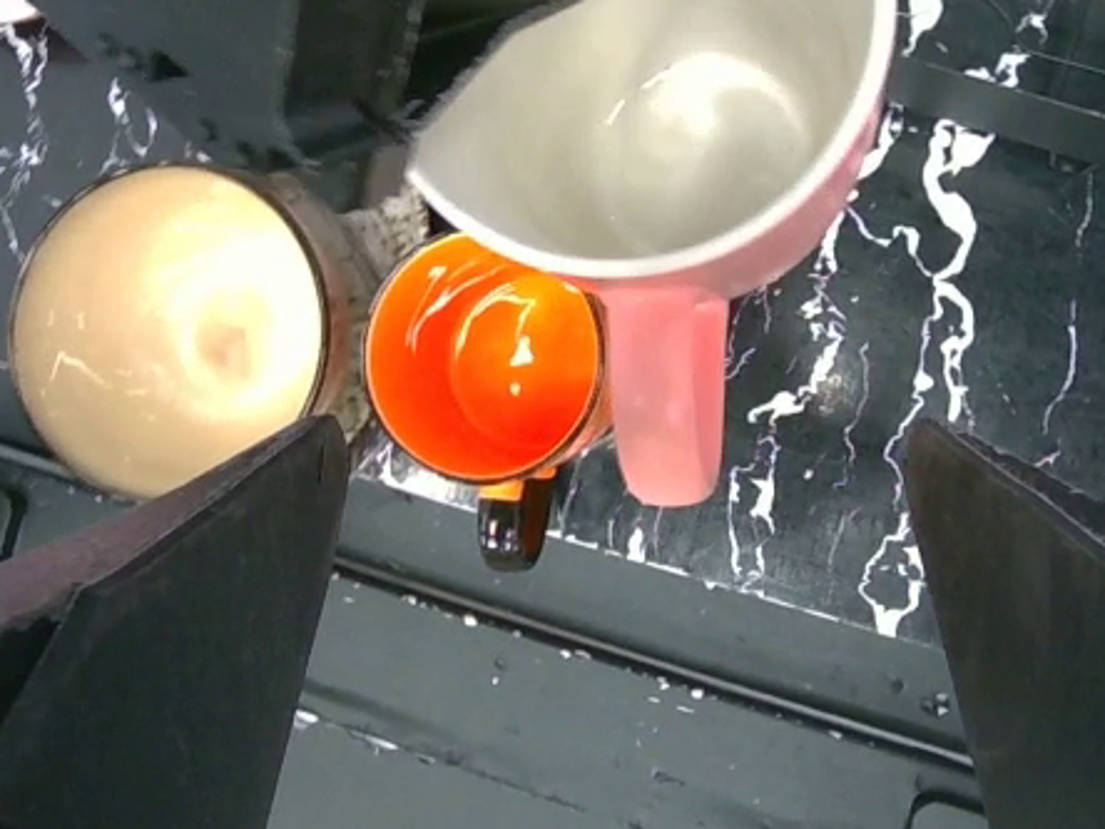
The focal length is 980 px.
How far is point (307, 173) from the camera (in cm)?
10.9
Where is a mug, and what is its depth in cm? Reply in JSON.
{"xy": [655, 145], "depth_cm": 22.3}
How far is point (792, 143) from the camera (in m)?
0.211
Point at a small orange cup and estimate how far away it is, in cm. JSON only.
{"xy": [484, 344], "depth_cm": 41.0}
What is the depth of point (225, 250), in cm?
40.6
